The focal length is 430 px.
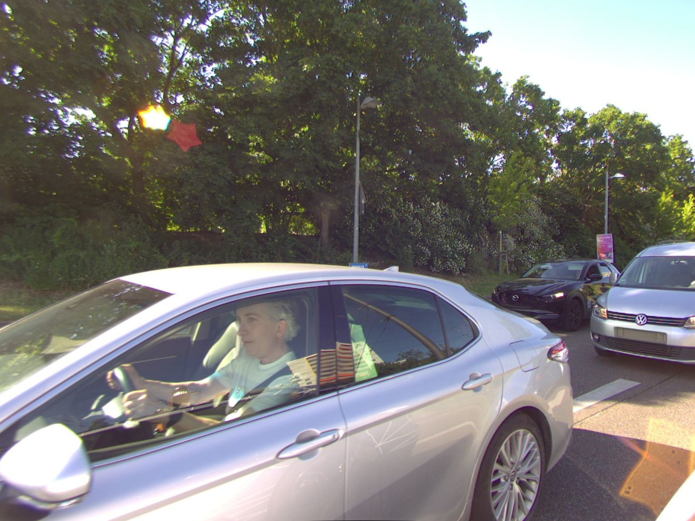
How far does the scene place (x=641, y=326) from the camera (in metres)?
5.70

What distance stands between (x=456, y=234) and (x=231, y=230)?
12.5m

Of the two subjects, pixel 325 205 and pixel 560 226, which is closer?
pixel 325 205

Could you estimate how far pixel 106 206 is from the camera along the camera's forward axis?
14.2m

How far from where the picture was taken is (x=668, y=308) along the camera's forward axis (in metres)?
5.61

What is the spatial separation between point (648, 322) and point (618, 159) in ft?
92.5

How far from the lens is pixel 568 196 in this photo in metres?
28.5

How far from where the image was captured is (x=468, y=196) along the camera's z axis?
2365 cm

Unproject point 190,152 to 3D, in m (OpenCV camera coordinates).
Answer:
(-4.33, -2.88, 12.05)

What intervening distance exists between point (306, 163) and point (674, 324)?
10.5 metres

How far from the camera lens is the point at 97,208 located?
1611 cm

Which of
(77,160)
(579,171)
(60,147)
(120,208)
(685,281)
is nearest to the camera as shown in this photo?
(685,281)

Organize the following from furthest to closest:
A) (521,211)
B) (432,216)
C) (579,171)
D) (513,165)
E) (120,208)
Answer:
(579,171) > (521,211) > (513,165) > (432,216) > (120,208)

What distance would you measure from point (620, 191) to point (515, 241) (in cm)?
1445

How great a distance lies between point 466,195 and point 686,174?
135 feet

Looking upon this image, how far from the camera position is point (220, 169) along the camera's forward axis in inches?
480

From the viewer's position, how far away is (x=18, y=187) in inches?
577

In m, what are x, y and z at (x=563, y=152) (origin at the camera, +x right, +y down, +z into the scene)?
(14.04, -6.74, 27.38)

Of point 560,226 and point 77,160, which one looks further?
point 560,226

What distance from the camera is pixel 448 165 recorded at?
51.8 feet

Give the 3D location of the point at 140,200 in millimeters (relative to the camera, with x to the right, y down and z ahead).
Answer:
(-7926, -2225, 16834)

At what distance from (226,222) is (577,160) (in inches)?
943

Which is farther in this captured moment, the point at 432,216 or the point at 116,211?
the point at 432,216
